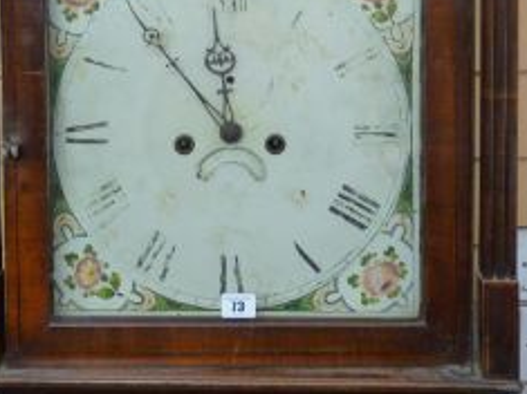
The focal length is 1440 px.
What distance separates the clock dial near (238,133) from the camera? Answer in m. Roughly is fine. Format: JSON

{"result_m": 1.3}

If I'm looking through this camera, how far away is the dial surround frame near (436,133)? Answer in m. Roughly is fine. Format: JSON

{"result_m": 1.3}

